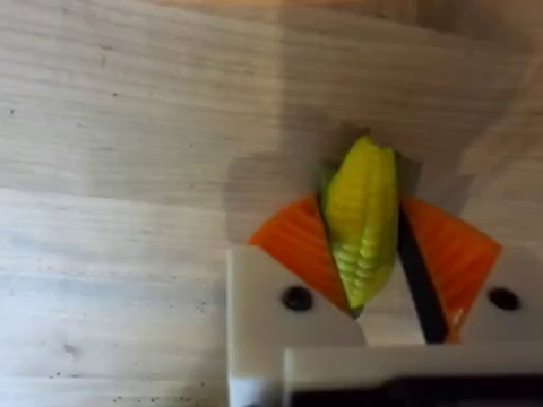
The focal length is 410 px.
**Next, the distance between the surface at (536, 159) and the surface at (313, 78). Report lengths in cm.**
My estimate is 11.5 centimeters.

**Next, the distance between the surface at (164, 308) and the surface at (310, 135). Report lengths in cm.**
My estimate is 11.6 centimeters.

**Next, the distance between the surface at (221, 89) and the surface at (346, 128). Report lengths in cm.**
My estimate is 5.6 centimeters.

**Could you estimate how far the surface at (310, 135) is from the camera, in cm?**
The camera is 17.7 centimeters from the surface at (310, 135).

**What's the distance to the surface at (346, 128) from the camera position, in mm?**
Estimated at 178 millimeters.

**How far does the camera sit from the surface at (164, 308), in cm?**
The surface at (164, 308) sits about 21.2 centimeters away.

